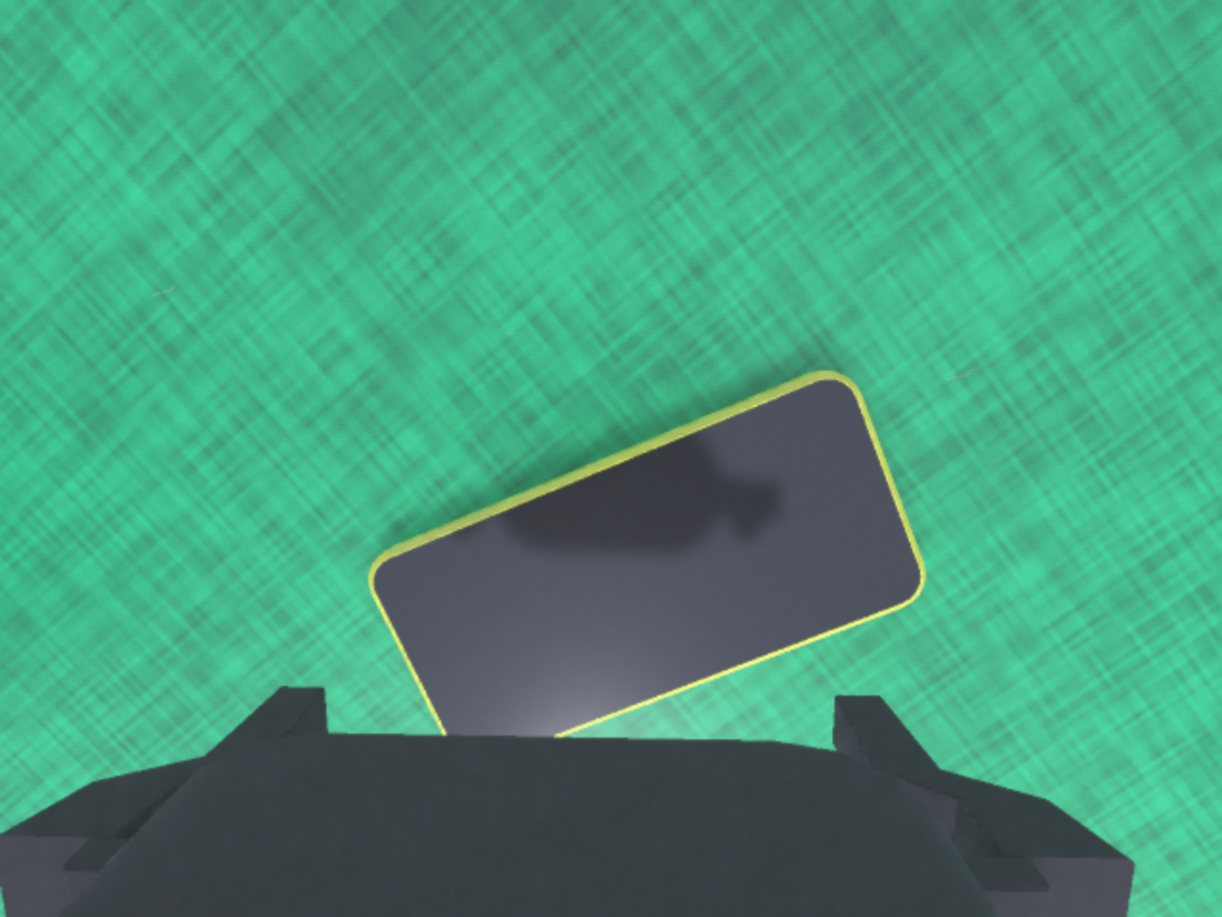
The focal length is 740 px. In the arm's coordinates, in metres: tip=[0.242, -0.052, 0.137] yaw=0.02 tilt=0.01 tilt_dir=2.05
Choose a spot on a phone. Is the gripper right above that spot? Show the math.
Phone: pixel (655, 566)
Going straight down, the gripper lands at: (595, 590)
Offset right in the picture ≈ 0.017 m
Offset up in the picture ≈ 0.008 m
Picture right, in the arm's axes = (cos(yaw), sin(yaw)) = (cos(0.02), sin(0.02)) = (1.000, 0.020)
Picture up, in the arm's axes = (-sin(yaw), cos(yaw)) = (-0.020, 1.000)
Move = offset right × picture right + offset up × picture up = 0.017 × (1.000, 0.020) + 0.008 × (-0.020, 1.000) = (0.017, 0.008) m
New position = tip + move = (0.242, -0.052) + (0.017, 0.008) = (0.259, -0.044) m
Length of the move = √(0.017² + 0.008²) = 0.019 m
Lined up (within 0.02 m)? 0.019 < 0.02, so yes
